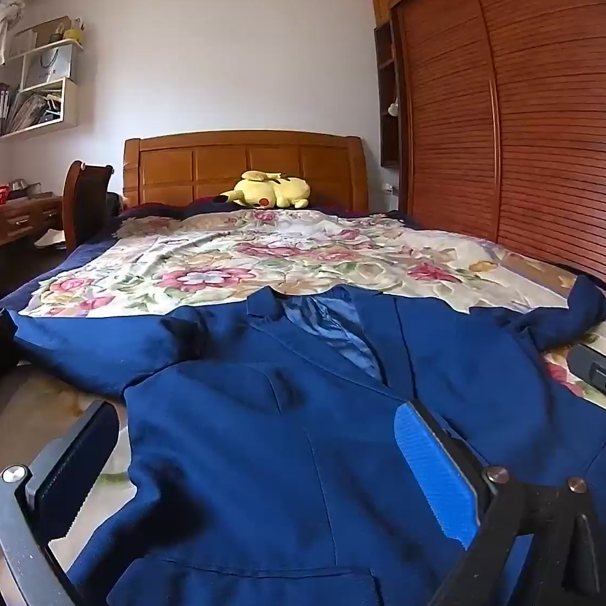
the blue cloth @ (280, 514) is the destination; in depth from the camera, the yellow plush toy goes closer
Compared with the blue cloth @ (280, 514), the wooden headboard @ (175, 170) sits to the left in the photo.
Against the blue cloth @ (280, 514), in depth from the camera, the wooden headboard @ (175, 170) is farther.
In this shot, the vertical image direction of the blue cloth @ (280, 514) with respect to the wooden headboard @ (175, 170) is down.
In image terms, the vertical direction the blue cloth @ (280, 514) must move to reach the yellow plush toy is up.
